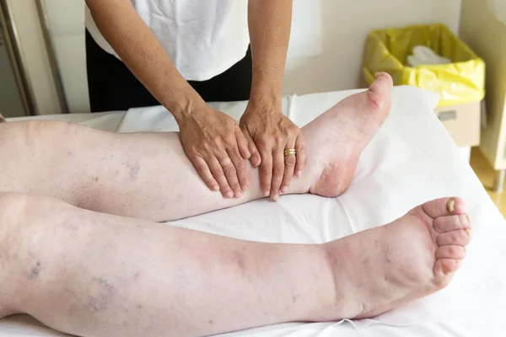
distance camera the black trouser
Round it.
Answer: 1.9 meters.
